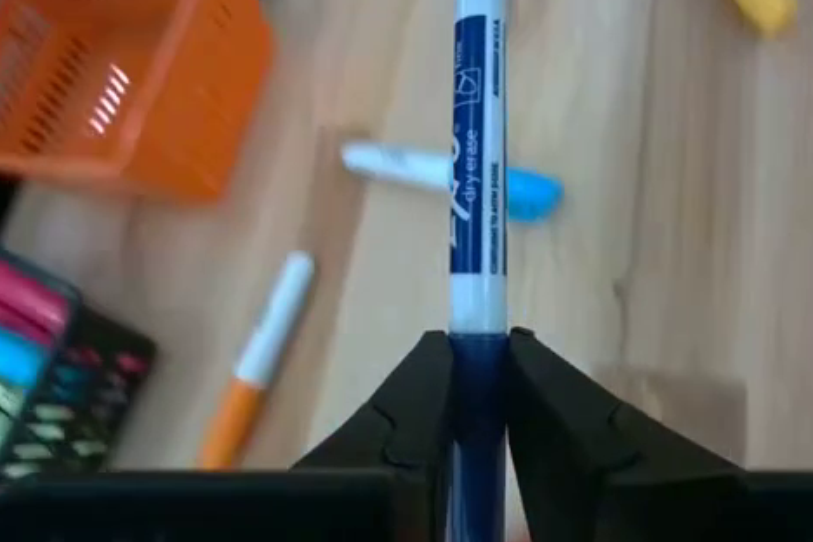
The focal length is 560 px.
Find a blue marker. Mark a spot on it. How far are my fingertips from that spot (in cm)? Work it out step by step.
Where the fingertips would meet: at (481, 360), depth ≈ 11.0 cm
Blue marker: at (478, 188), depth ≈ 10.2 cm
Ahead = object depth - fingertip depth = 10.2 - 11.0 = -0.8 cm
Right of the fingertips ≈ -0.1 cm
Down from the fingertips ≈ -3.2 cm
Straight-line distance = sqrt(ahead^2 + right^2 + down^2) = sqrt((-0.8)^2 + (-0.1)^2 + (-3.2)^2) = 3.3 cm
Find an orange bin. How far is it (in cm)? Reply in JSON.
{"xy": [103, 82], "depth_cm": 30.9}
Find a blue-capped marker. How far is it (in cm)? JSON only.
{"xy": [388, 162], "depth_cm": 20.7}
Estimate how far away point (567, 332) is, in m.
0.172
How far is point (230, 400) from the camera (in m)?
0.199
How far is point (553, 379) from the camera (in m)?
0.083
